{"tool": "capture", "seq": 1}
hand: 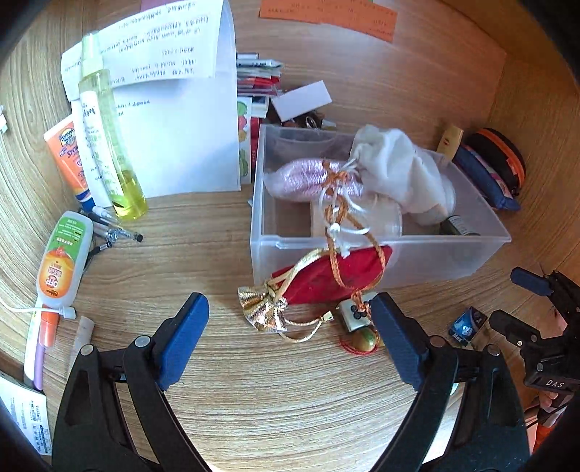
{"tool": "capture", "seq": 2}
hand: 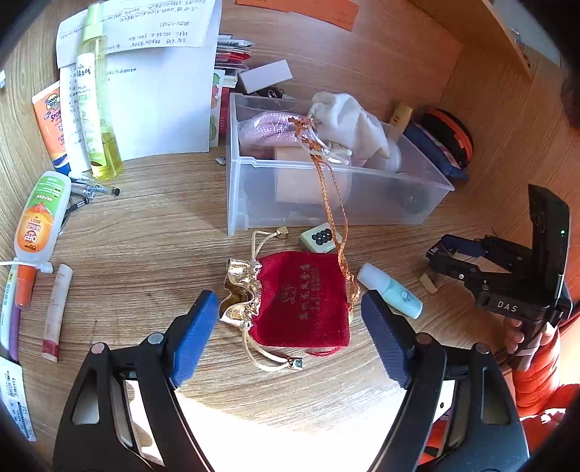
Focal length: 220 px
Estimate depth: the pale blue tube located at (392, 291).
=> Approximately 174 mm.
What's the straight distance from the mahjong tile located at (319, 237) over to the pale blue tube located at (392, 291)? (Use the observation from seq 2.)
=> My estimate is 80 mm.
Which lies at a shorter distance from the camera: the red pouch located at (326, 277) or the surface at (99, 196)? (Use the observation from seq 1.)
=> the red pouch located at (326, 277)
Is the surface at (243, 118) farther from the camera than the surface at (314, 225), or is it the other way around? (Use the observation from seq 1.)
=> My answer is the surface at (243, 118).
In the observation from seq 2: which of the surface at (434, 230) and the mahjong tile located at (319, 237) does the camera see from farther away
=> The surface at (434, 230) is further away.
